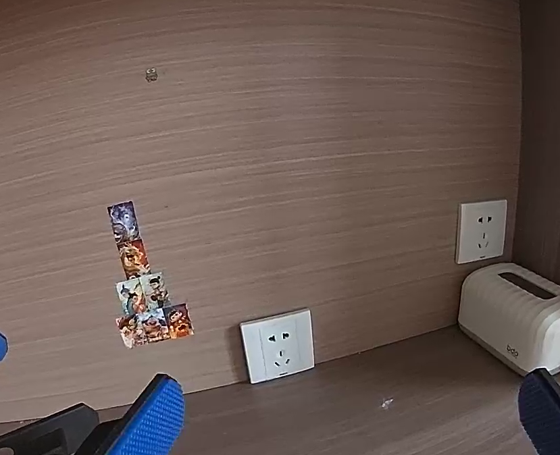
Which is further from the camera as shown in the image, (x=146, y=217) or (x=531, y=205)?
(x=531, y=205)

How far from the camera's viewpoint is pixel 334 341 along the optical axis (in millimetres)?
513

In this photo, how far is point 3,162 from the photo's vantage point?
0.360m

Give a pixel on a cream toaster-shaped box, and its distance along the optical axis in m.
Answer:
[521, 320], 0.415 m

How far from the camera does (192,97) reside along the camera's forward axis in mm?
397

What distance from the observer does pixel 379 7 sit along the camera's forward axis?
41.4 centimetres

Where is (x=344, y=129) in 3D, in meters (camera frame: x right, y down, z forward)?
(0.069, -0.109, 0.445)

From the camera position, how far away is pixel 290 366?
1.627ft

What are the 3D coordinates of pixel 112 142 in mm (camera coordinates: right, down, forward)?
(-170, -86, 389)

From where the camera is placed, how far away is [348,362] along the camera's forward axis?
0.509 metres

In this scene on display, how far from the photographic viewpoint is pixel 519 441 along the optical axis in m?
0.327

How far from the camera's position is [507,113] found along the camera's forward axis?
490 mm

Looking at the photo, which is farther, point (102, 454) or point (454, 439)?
point (454, 439)

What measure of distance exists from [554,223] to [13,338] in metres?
0.701

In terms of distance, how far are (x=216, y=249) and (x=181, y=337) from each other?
113mm

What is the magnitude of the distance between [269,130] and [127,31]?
0.185 m
